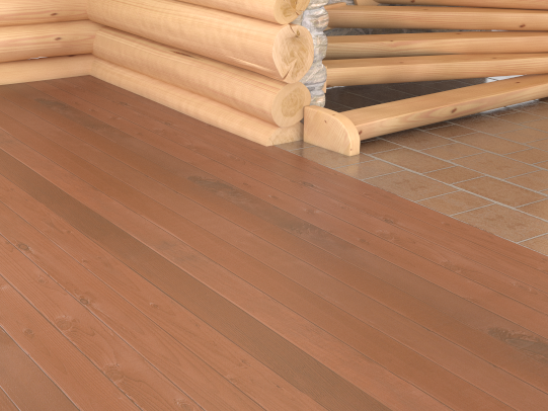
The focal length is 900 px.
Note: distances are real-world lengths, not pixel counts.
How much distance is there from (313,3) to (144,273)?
2.94 metres

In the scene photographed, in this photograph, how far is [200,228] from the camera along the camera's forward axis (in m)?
5.15

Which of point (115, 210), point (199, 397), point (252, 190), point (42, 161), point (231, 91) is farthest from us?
point (231, 91)

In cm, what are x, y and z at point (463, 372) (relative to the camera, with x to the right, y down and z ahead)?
(78, 69, 366)

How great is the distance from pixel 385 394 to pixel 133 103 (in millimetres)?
5034

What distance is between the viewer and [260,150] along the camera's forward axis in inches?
262

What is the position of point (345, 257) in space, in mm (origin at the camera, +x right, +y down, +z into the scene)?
(384, 279, 4778)

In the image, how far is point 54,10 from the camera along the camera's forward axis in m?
8.71

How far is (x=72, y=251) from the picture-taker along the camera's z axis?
4809 mm

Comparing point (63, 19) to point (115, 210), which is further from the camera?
point (63, 19)

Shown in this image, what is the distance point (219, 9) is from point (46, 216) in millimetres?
2627

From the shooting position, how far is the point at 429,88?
343 inches

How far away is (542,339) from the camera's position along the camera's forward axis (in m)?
3.93

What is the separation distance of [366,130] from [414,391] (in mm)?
3422

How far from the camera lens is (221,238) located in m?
5.01

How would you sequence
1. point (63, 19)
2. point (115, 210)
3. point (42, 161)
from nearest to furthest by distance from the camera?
point (115, 210) → point (42, 161) → point (63, 19)

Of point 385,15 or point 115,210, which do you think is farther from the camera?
point 385,15

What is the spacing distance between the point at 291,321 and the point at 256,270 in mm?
588

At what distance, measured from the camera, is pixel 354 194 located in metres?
5.74

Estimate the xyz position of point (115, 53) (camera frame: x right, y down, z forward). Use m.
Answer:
(-1.50, -1.44, 8.65)

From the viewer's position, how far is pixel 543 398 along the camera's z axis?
3.47 metres

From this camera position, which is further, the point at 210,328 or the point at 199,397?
the point at 210,328

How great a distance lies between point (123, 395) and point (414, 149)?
3836 millimetres
